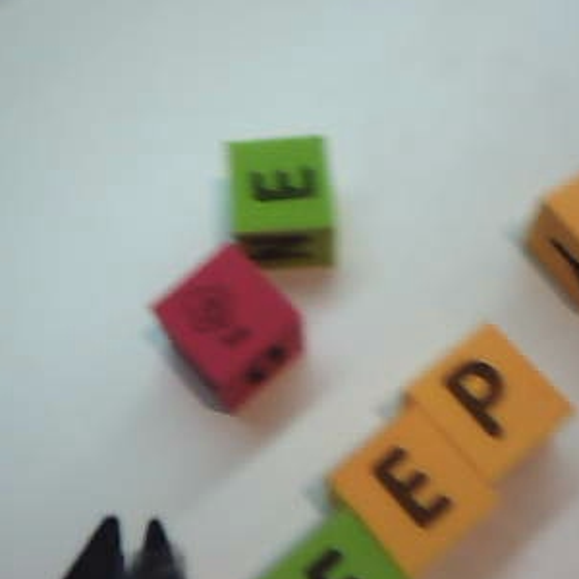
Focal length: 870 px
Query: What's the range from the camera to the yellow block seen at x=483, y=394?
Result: Roughly 37.3 cm
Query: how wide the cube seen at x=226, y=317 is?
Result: Roughly 5.1 cm
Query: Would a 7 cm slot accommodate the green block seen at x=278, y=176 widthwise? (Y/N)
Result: Y
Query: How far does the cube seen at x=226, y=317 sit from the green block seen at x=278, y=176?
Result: Roughly 7.7 cm
